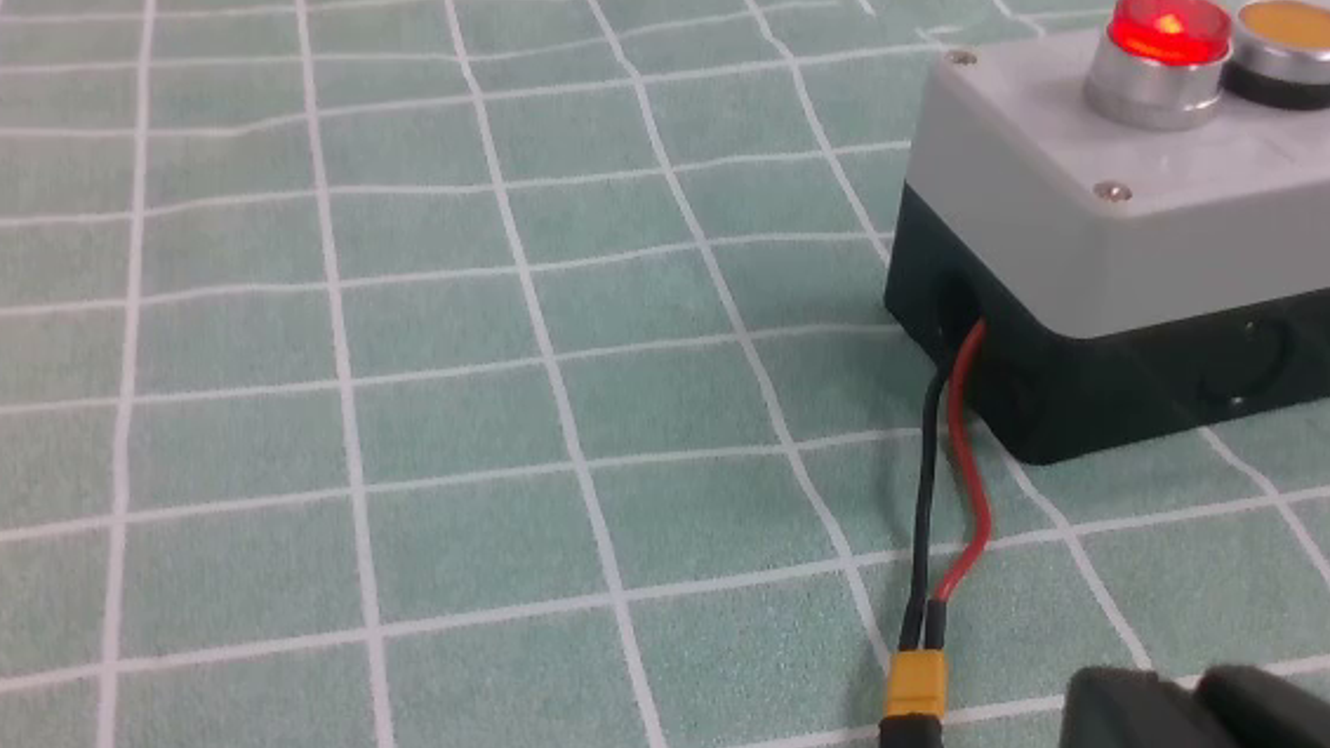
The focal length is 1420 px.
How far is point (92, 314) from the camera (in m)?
0.34
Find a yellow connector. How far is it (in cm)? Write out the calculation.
Position in the image: (916, 673)
Endpoints: (889, 682), (946, 684)
Size in the image = sqrt((946 - 889)**2 + (684 - 682)**2) = 57 px
Actual size ~ 1.0 cm
Distance from the camera = focal length * actual size / size in the image = 1420 * 1.0 / 57 = 24.9 cm
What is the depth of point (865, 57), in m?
0.45
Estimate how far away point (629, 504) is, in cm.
30.3
